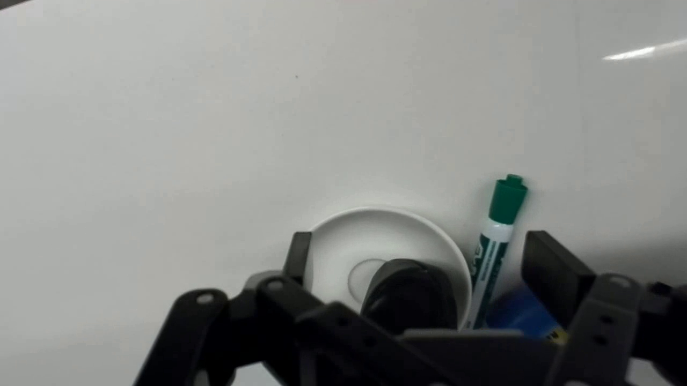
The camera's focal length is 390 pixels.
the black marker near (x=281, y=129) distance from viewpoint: black marker not visible
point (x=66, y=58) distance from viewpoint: 24.3 centimetres
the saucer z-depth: 25.6 centimetres
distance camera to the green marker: 23.8 centimetres
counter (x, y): (x=161, y=134)
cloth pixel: not in the image
